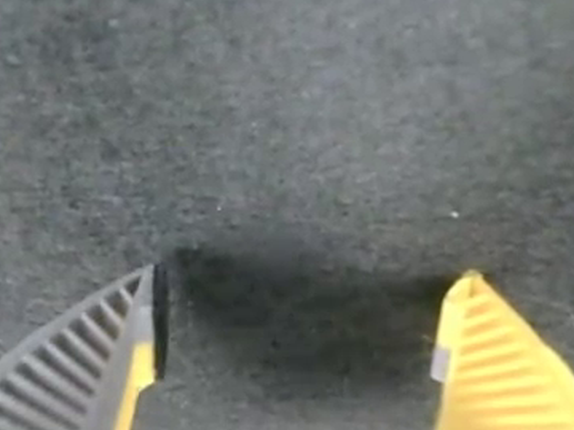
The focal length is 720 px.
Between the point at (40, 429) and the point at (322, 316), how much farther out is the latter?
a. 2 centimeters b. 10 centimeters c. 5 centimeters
c

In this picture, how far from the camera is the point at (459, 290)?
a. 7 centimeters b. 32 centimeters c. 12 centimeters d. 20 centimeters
c

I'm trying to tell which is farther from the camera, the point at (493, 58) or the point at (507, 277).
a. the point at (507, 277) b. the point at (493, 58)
a

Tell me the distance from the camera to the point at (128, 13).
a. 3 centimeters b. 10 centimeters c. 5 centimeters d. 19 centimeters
b

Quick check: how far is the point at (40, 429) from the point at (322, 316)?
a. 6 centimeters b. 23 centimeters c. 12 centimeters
a

